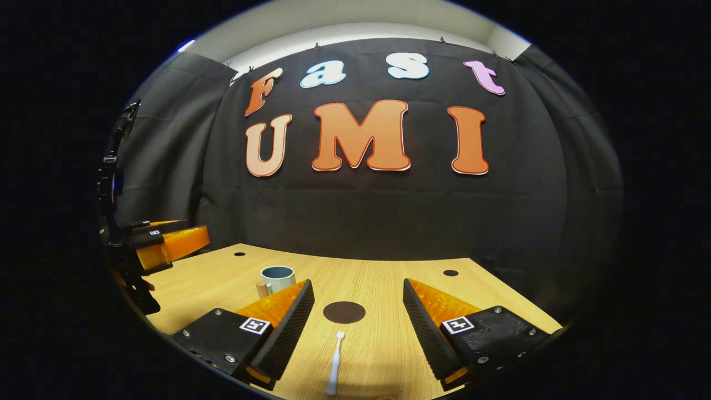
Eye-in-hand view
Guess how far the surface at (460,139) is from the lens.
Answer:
0.535 metres
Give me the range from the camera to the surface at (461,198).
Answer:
0.569 metres
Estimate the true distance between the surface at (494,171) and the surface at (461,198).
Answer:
0.192 metres
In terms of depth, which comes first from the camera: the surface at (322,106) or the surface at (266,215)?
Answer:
The surface at (322,106)
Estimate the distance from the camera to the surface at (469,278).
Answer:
0.422 metres
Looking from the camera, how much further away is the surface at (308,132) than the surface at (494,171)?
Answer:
0.134 metres
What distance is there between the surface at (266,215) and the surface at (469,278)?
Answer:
0.861 metres
